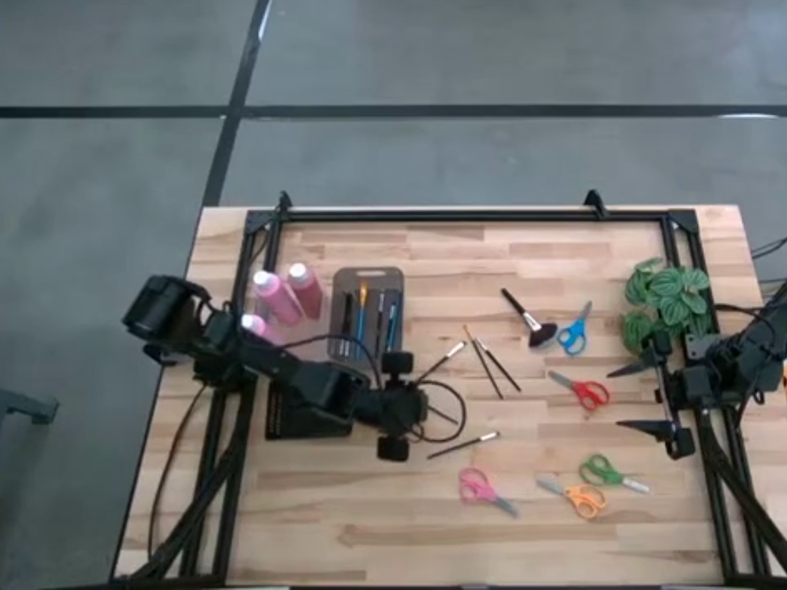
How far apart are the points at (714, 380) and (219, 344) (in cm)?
69.1
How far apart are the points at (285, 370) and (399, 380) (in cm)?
24.1
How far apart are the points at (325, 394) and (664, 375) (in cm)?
50.8
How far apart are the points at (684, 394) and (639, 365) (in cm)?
7.3
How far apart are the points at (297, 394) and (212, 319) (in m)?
0.17
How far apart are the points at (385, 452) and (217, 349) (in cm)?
36.0
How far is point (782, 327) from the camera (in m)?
0.81
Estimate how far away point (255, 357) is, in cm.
71.0
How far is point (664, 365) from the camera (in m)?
0.80
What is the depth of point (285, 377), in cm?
74.3
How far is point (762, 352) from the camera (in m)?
0.72
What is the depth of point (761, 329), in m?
0.81
